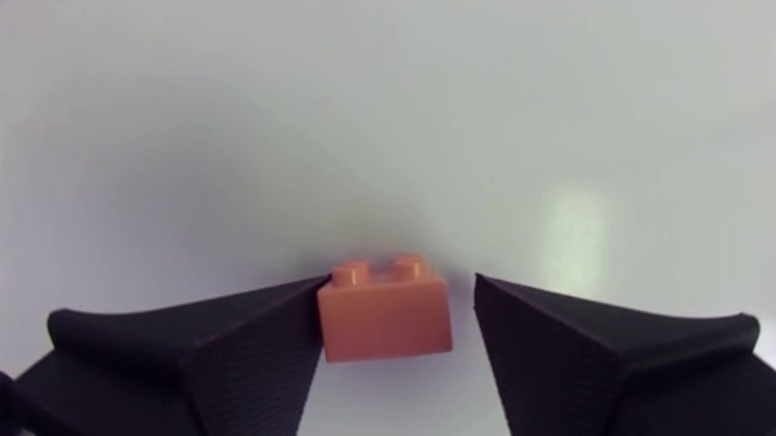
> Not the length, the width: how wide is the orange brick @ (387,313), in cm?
Best guess: 3.6 centimeters.
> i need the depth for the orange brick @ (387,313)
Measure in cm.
Looks like 9.8 centimeters.
